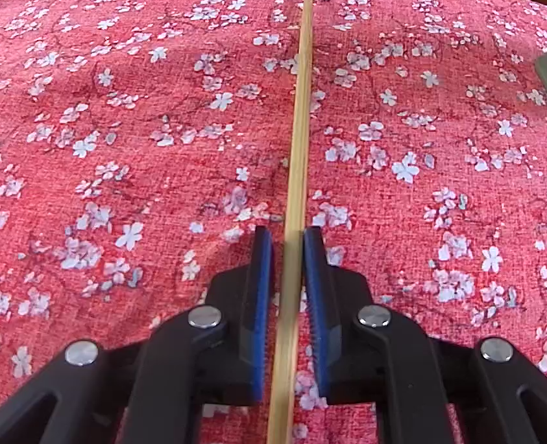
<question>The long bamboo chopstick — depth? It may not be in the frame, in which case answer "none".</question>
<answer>0.146m</answer>
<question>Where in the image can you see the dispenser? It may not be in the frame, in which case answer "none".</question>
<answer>none</answer>
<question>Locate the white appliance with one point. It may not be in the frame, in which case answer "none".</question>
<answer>none</answer>
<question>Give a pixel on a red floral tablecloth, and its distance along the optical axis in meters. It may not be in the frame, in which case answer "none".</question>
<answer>[61, 144], 0.149m</answer>
